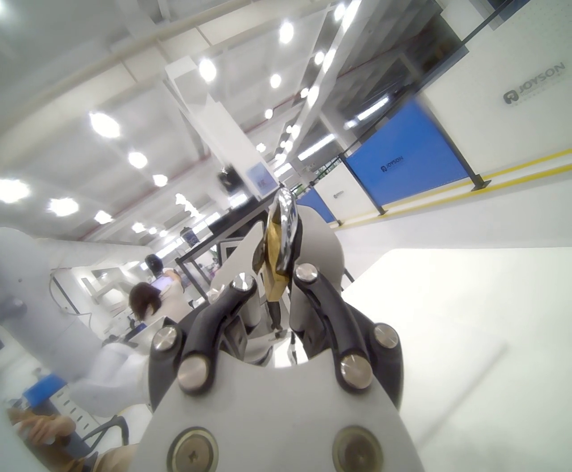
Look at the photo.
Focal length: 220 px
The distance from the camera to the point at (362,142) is 273 centimetres.
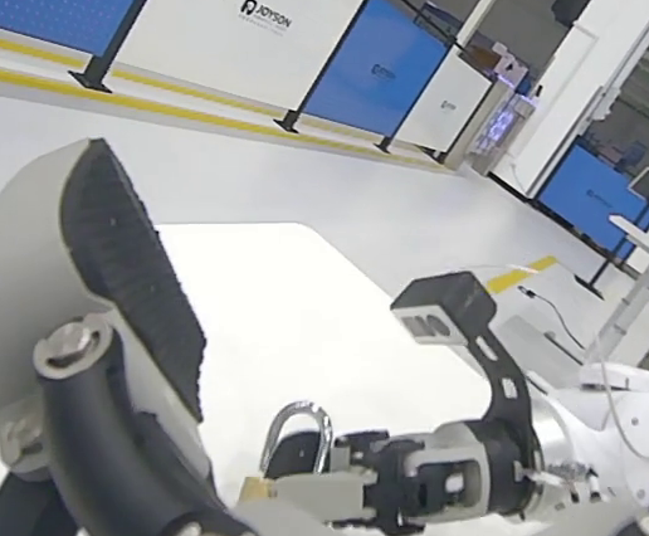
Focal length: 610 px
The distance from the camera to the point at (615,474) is 37 centimetres.
